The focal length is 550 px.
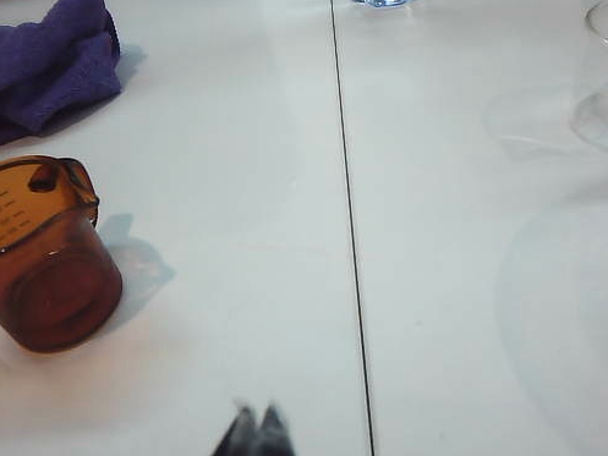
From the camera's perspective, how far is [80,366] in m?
0.230

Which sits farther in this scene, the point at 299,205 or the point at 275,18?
the point at 275,18

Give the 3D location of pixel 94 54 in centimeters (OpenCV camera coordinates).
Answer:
(-13.8, -11.4, 36.5)

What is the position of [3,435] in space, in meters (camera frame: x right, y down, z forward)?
(-0.112, 0.077, 0.213)

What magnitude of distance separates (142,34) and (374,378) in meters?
0.358

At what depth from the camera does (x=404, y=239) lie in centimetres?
24.8

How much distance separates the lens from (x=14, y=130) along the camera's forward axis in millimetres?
360

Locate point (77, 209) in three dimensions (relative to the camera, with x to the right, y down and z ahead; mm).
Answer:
(-83, -7, 206)

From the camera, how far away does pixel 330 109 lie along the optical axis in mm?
329

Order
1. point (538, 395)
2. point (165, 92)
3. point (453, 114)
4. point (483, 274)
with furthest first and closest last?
point (165, 92) → point (453, 114) → point (483, 274) → point (538, 395)

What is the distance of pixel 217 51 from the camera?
406 millimetres

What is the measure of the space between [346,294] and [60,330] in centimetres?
11.6

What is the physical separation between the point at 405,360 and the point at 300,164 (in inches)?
5.08

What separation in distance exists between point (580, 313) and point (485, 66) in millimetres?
182

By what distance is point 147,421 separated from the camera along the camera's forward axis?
20.7 centimetres

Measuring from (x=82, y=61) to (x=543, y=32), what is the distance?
299 mm

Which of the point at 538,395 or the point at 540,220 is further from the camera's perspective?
the point at 540,220

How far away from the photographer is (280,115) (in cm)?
33.3

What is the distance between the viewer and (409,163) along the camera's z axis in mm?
283

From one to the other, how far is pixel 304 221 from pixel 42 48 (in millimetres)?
212

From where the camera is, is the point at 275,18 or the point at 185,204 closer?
the point at 185,204

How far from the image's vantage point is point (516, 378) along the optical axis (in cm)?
19.5

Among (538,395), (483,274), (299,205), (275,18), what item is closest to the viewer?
(538,395)
